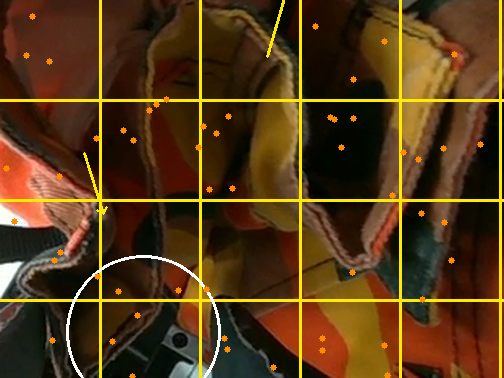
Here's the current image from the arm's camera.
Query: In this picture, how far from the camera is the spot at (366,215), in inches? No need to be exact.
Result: 5 in
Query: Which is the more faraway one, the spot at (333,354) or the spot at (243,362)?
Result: the spot at (333,354)
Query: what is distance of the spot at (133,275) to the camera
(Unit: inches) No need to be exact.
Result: 6 in
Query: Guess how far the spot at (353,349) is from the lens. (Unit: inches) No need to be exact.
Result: 7 in
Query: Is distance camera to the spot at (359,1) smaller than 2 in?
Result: no
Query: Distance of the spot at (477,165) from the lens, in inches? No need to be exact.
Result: 5 in
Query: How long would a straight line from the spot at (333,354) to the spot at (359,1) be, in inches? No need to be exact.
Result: 4 in
